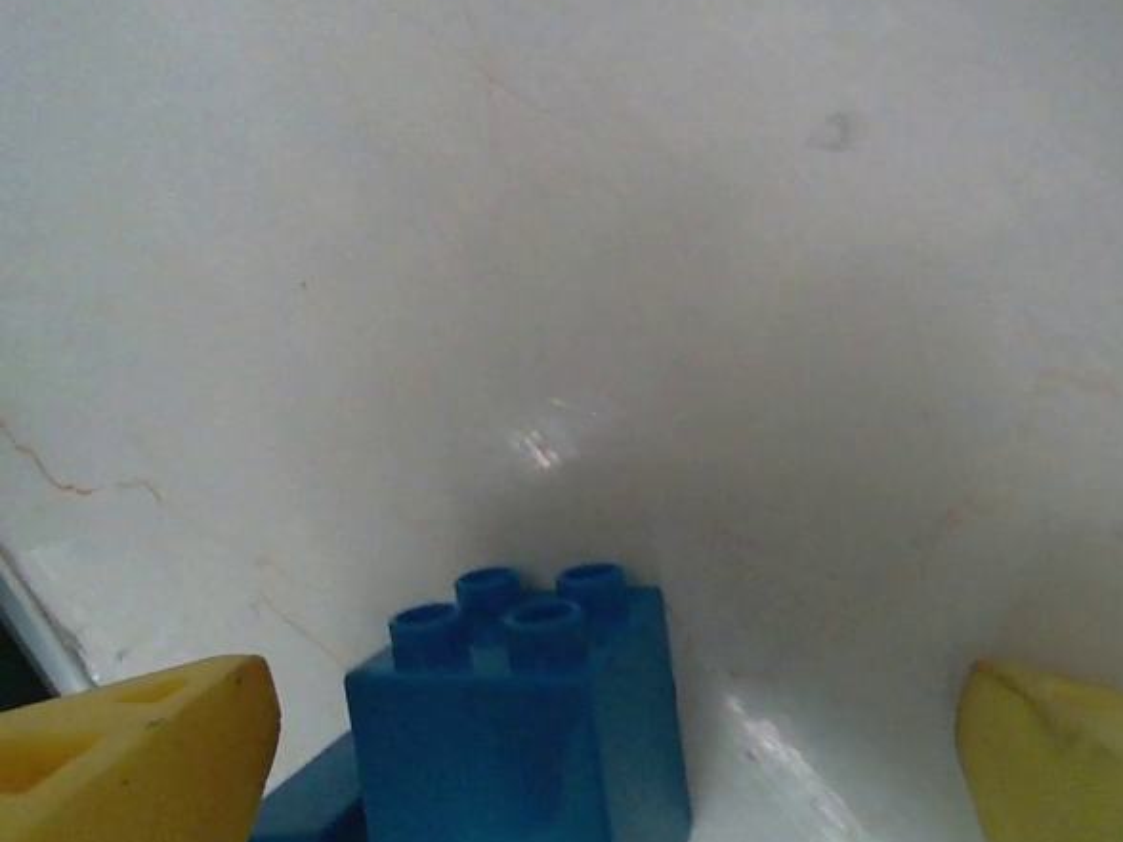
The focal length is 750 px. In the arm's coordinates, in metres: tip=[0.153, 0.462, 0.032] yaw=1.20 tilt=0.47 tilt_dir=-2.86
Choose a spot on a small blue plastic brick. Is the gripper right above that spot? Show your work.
Small blue plastic brick: at (516, 722)
Where the gripper would land: (618, 695)
Gap right in the image ≈ -0.007 m
Gap up in the image ≈ 0.002 m
Image right, in the arm's axes = (cos(yaw), sin(yaw)) = (cos(1.20), sin(1.20)) = (0.362, 0.932)
Image up, in the arm's axes = (-sin(yaw), cos(yaw)) = (-0.932, 0.362)
Move = gap right × image right + gap up × image up = -0.007 × (0.362, 0.932) + 0.002 × (-0.932, 0.362) = (-0.004, -0.006) m
Goal = tip + move = (0.153, 0.462) + (-0.004, -0.006) = (0.149, 0.456) m
Length of the move = √((-0.004)² + (-0.006)²) = 0.007 m
Lined up (within 0.02 m)? 0.007 < 0.02, so yes
